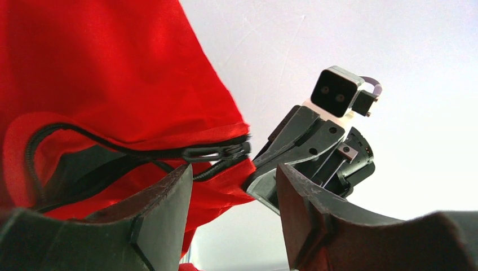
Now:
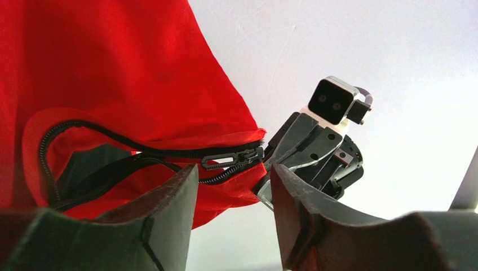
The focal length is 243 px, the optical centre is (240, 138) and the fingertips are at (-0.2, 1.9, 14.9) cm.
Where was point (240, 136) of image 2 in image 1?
[223, 132]
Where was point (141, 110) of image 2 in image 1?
[126, 111]
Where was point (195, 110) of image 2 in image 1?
[181, 108]
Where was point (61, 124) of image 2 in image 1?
[47, 127]
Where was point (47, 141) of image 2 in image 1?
[34, 144]
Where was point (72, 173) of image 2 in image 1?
[67, 173]
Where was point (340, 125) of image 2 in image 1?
[345, 117]
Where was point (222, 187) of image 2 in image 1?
[209, 184]
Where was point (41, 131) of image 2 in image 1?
[25, 135]
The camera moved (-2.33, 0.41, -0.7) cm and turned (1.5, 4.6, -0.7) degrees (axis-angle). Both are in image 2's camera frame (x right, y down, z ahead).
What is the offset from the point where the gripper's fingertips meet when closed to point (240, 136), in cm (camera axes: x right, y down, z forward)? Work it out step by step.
Match in image 1: (223, 132)
Lens distortion: small
Corrected for the turn = (223, 132) rotated by (-1.5, -4.6, 0.7) degrees = (203, 138)
Parallax in x = 203 - 240 = -37 px
Pixels from centre = 203 - 240 = -37 px
Depth = (focal length * move right - pixels from centre * move ahead) / parallax = (243 * (-2.33) - (-37) * (-0.7)) / (-37) = (-566.19 - 25.9) / (-37) = -592.09 / (-37) = 16.0 cm
Right of the camera = (x - centre x) * depth / focal length = (240 - 240) * 16.0 / 243 = 0.0 cm
Down from the camera = (y - centre y) * depth / focal length = (136 - 138) * 16.0 / 243 = -0.1 cm
From the fingertips = (right, down, depth) - fingertips = (0.0, -0.1, 16.0) - (-0.2, 1.9, 14.9) = (0.2, -2.0, 1.1) cm
Between the fingers? no
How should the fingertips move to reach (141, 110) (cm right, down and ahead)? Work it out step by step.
Match in image 1: (126, 111)
Lens distortion: small
Corrected for the turn = (126, 111) rotated by (-1.5, -4.6, 0.7) degrees = (102, 115)
Parallax in x = 102 - 141 = -39 px
Pixels from centre = 102 - 240 = -138 px
Depth = (focal length * move right - pixels from centre * move ahead) / parallax = (243 * (-2.33) - (-138) * (-0.7)) / (-39) = (-566.19 - 96.6) / (-39) = -662.79 / (-39) = 17.0 cm
Right of the camera = (x - centre x) * depth / focal length = (141 - 240) * 17.0 / 243 = -6.9 cm
Down from the camera = (y - centre y) * depth / focal length = (110 - 138) * 17.0 / 243 = -2.0 cm
From the fingertips = (right, down, depth) - fingertips = (-6.9, -2.0, 17.0) - (-0.2, 1.9, 14.9) = (-6.7, -3.9, 2.1) cm
Between the fingers? no
